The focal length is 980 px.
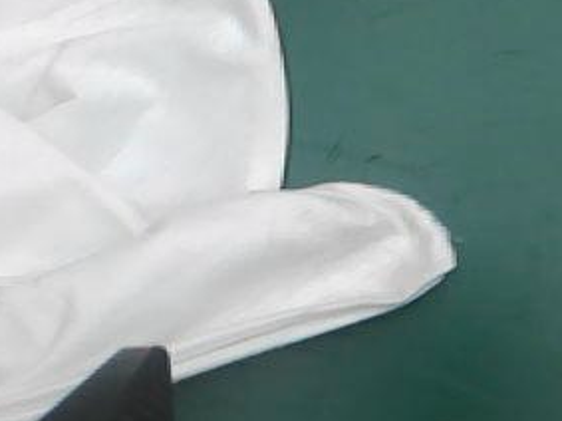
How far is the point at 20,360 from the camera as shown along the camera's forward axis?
0.959ft

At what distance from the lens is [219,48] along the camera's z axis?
0.326 meters

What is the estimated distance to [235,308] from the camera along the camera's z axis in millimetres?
312

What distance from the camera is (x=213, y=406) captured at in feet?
1.050

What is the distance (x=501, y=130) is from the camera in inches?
12.31

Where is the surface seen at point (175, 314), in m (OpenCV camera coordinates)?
(-0.032, 0.031, 0.304)

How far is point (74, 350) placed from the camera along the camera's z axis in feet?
0.954

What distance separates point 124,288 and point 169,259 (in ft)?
0.051

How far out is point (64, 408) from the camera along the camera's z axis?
10.4 cm

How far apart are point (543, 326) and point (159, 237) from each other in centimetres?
12.2

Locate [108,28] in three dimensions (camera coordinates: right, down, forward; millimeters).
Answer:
(-58, -61, 333)

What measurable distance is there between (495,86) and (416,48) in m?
0.029

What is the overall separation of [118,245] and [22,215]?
3.7 cm

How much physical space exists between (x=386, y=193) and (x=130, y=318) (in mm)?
88

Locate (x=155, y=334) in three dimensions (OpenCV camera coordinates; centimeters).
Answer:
(-3.7, 3.7, 30.3)

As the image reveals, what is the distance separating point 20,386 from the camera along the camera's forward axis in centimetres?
29.3

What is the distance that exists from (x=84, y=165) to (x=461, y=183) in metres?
0.124

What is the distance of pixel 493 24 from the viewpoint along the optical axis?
1.037 ft
